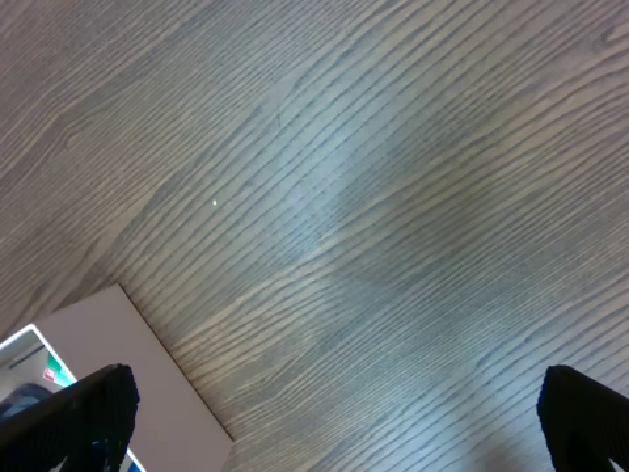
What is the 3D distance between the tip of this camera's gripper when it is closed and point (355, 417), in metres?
0.323

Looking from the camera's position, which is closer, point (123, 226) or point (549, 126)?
point (549, 126)

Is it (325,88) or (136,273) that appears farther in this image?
(136,273)

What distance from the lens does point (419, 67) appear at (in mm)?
330

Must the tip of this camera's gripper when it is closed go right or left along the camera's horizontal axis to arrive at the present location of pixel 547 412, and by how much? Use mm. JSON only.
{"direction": "right", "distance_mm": 47}

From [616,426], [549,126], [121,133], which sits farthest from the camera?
[121,133]

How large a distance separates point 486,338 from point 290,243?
0.616 ft

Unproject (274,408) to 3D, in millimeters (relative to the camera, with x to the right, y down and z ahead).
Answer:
(-37, 160, 397)

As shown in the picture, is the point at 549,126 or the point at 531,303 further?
the point at 531,303

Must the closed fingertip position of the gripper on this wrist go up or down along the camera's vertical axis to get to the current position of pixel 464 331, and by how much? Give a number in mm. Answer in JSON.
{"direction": "down", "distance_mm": 47}

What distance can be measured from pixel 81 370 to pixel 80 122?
0.210 m

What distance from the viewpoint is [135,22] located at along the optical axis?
356 mm

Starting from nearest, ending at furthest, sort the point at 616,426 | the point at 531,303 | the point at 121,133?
1. the point at 616,426
2. the point at 531,303
3. the point at 121,133

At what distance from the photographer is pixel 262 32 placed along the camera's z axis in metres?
0.342

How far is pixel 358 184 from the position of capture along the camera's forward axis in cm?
35.2

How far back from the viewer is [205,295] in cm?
38.8

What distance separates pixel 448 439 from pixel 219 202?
0.295 meters

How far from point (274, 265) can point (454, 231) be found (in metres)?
0.155

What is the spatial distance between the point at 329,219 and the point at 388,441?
8.31 inches

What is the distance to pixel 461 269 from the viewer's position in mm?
352

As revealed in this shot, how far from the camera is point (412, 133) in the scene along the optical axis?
339 millimetres

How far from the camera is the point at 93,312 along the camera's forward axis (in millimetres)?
351

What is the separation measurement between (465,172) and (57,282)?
0.382 m

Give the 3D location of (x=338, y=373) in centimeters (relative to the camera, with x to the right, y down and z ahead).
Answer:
(2.2, 12.3, 38.2)

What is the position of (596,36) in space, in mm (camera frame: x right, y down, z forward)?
(213, -151, 308)

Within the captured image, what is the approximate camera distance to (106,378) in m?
0.087

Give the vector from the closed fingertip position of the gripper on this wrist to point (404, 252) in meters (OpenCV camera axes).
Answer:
(0.072, -0.021, 0.261)
